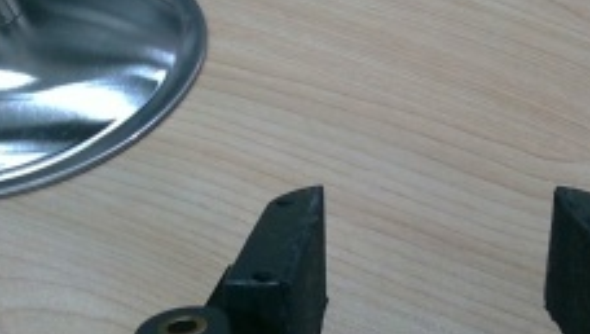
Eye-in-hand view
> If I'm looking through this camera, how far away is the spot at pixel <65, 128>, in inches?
8.4 in
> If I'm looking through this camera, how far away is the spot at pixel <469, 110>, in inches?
8.2 in
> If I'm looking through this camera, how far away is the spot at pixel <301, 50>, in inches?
9.4 in
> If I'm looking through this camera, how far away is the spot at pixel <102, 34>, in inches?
9.4 in
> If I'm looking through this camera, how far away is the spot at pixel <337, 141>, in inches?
8.1 in
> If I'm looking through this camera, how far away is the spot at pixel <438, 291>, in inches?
6.4 in
